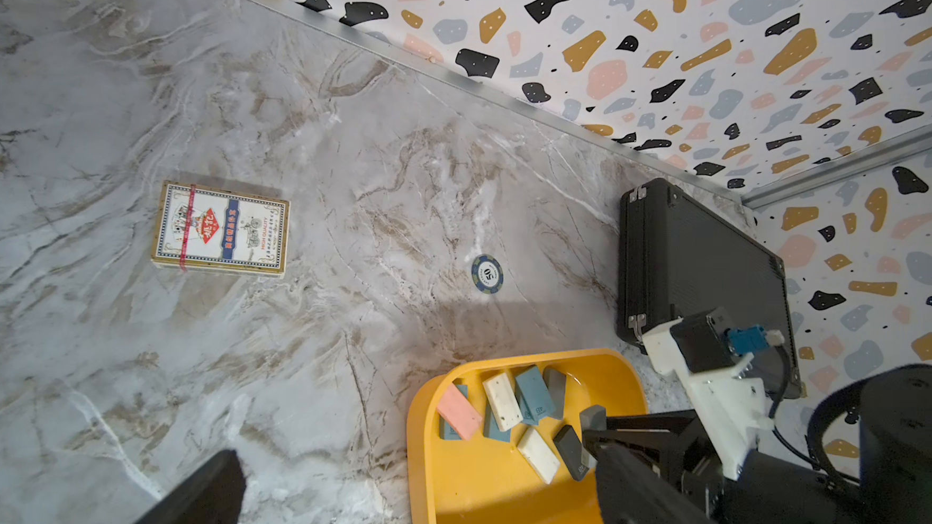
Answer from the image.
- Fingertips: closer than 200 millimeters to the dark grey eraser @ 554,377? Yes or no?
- no
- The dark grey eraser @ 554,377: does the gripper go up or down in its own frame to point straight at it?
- down
